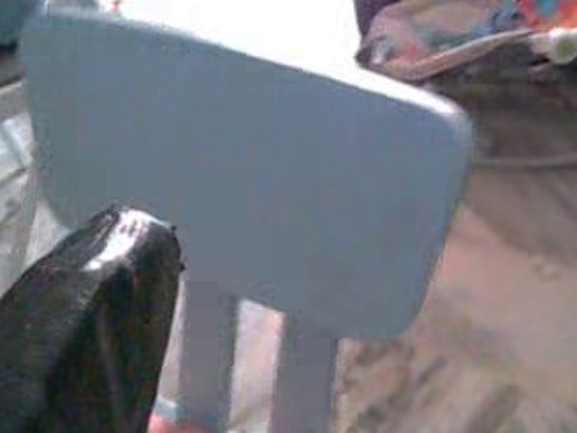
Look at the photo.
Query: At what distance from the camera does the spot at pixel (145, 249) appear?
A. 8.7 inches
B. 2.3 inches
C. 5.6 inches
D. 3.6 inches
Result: D
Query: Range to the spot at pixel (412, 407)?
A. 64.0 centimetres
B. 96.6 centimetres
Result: B
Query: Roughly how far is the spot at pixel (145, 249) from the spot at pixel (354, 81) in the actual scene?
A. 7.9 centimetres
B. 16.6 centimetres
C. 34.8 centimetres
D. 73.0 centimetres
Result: C
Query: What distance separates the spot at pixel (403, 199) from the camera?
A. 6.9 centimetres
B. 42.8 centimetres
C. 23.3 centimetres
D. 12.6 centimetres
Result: B
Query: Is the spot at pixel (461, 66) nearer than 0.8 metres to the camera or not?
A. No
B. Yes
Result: A
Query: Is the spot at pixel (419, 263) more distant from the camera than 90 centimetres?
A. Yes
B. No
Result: B
